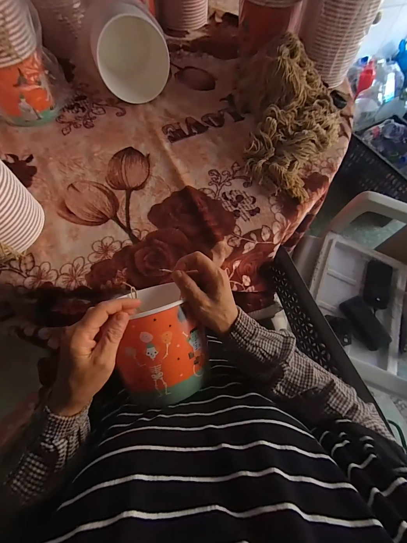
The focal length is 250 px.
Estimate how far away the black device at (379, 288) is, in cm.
80.0
